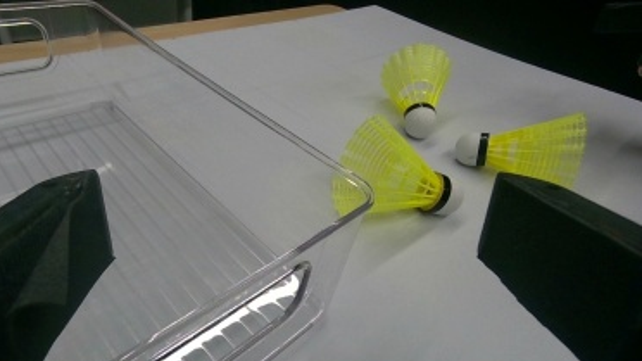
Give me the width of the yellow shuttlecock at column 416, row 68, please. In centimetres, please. 5.5 centimetres
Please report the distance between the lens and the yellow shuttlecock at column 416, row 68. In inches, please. 13.2 inches
